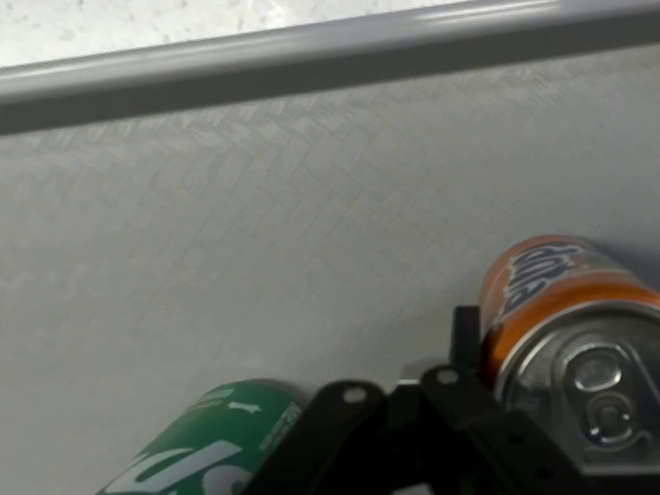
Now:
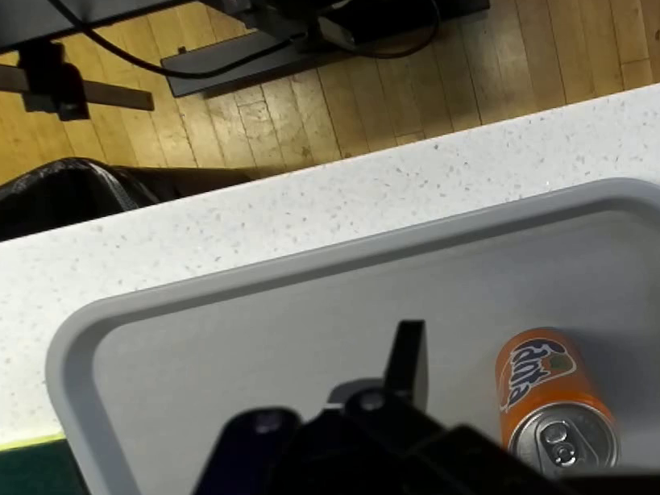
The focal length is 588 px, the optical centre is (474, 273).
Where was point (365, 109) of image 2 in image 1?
hidden
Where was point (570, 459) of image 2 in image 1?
[622, 433]
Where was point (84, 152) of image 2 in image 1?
hidden
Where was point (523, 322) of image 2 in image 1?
[530, 221]
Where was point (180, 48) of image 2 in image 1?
out of view
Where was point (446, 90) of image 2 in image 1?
hidden
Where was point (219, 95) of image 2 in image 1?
hidden
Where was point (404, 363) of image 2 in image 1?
on the gripper
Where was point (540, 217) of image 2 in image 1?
[578, 32]
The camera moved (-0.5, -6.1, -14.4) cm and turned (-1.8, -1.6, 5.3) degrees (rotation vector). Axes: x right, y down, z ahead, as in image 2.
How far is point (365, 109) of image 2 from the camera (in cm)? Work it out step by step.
Same point in image 1: hidden, so can't triangulate
Depth ≈ 119.5 cm
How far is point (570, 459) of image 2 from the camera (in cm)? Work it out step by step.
Same point in image 1: (622, 433)
Lens distortion: small
Corrected for the turn = (622, 433) rotated by (1.8, 1.6, -5.3) degrees = (652, 399)
Shift in x = 652 − 570 = 82 px
Pixels from centre = 652 − 474 = 178 px
Depth = (focal length × move right − pixels from centre × move ahead) / shift = (588 × (-0.5) − 178 × (-14.4)) / 82 = (-294 − (-2563.2)) / 82 = 2269.2 / 82 = 27.7 cm
